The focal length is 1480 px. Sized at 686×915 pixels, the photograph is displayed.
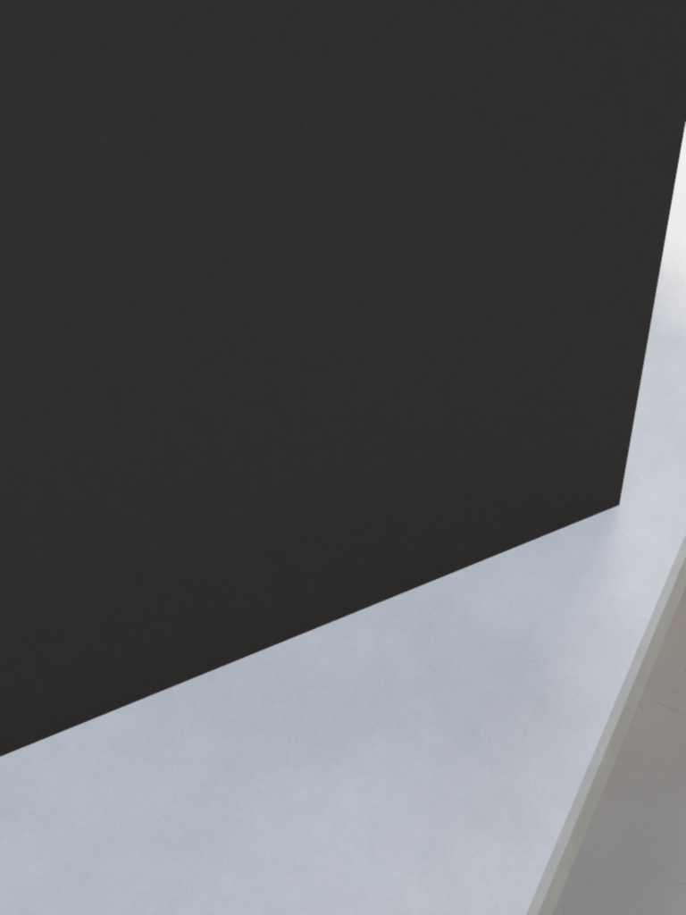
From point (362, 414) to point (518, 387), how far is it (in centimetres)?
4.2

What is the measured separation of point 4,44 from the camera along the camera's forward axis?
9.15 inches

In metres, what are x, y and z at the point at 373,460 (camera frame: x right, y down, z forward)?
(0.007, 0.001, 0.337)

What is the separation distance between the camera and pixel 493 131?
0.961 feet

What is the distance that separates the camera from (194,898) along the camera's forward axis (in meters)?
0.311

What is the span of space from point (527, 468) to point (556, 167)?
8.7cm

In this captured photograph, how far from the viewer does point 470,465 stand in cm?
35.5

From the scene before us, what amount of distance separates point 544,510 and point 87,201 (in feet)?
0.549

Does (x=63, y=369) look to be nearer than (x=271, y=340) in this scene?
Yes

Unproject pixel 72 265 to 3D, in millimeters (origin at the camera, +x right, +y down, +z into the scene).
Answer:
(-48, -34, 264)

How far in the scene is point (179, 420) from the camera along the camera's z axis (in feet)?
0.984

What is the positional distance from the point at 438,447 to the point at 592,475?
57 millimetres

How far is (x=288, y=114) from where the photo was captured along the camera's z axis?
26.7 cm

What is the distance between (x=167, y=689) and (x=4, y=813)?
4.8 cm

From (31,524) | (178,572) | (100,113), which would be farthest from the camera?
(178,572)

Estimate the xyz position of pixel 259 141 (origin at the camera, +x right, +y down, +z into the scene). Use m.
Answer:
(-0.015, -0.057, 0.267)

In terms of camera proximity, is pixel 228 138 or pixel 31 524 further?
pixel 31 524

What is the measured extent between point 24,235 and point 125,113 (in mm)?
27

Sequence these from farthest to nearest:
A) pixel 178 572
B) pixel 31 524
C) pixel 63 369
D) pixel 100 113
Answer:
pixel 178 572 → pixel 31 524 → pixel 63 369 → pixel 100 113

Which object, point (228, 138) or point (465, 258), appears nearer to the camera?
point (228, 138)

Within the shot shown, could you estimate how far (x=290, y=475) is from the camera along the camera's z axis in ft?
1.071

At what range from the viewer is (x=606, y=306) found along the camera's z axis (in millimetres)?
343

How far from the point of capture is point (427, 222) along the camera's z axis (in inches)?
11.78
